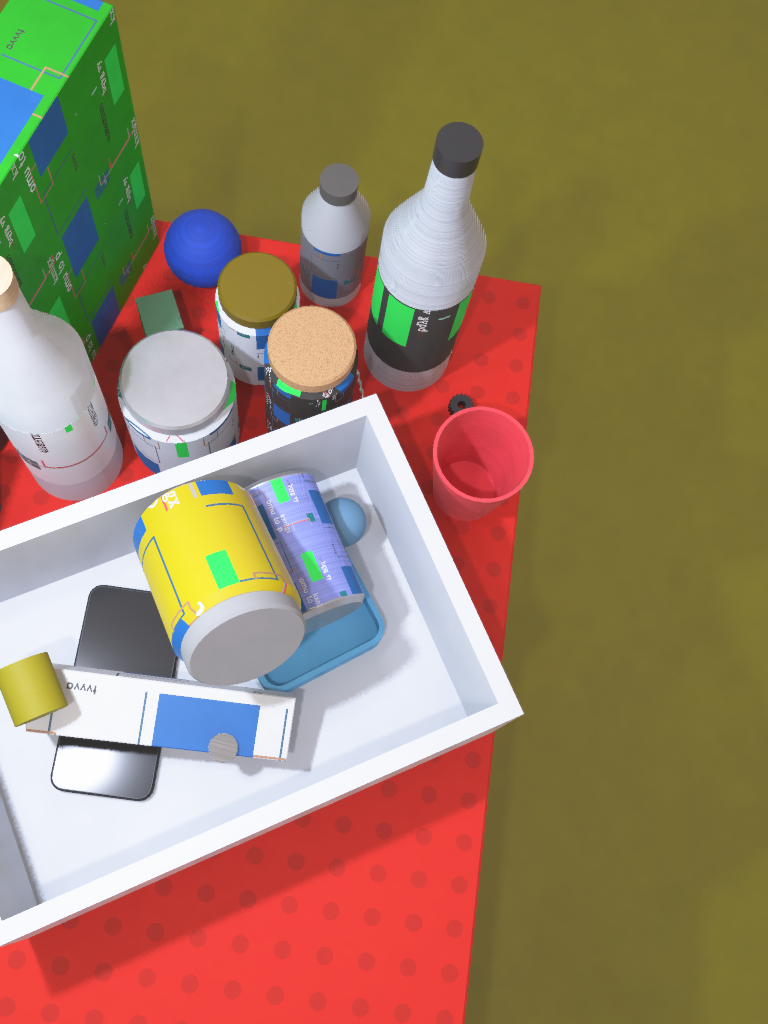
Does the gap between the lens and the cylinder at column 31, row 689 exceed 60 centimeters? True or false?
true
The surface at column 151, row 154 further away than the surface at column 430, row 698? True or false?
true
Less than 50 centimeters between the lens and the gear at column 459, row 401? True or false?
false
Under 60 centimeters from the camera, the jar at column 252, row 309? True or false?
false
